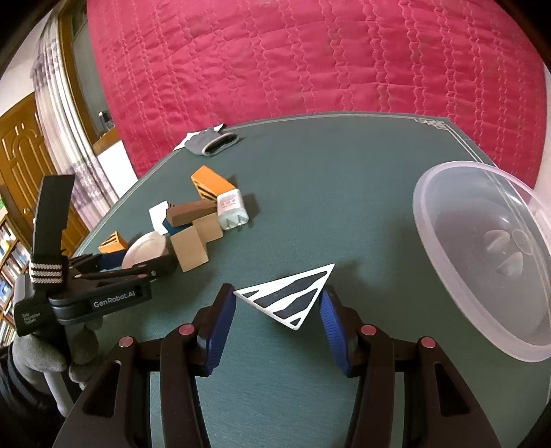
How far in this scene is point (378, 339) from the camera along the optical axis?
6.8 centimetres

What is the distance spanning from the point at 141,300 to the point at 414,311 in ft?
0.643

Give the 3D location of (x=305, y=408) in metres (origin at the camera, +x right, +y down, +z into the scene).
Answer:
(0.017, 0.104, 0.094)

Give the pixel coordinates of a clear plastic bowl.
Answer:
(481, 269)

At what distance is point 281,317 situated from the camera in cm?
10.2

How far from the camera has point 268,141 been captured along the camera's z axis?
15.35 inches

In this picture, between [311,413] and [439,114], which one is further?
[439,114]

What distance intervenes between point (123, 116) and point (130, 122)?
5.9cm

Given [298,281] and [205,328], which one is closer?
[205,328]

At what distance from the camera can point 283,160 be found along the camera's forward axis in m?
0.312

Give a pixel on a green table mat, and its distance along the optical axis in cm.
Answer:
[344, 179], 24.2 cm

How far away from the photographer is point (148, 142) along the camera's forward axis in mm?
686

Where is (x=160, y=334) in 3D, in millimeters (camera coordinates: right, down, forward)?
(-99, 87, 149)

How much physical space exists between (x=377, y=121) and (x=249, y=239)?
15.08 inches

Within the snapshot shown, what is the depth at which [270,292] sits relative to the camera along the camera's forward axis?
0.111 m

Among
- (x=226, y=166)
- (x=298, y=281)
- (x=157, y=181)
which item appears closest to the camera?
(x=298, y=281)

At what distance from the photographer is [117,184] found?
1.495 m

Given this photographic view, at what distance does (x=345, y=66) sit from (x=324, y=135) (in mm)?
242

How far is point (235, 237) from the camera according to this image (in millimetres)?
213
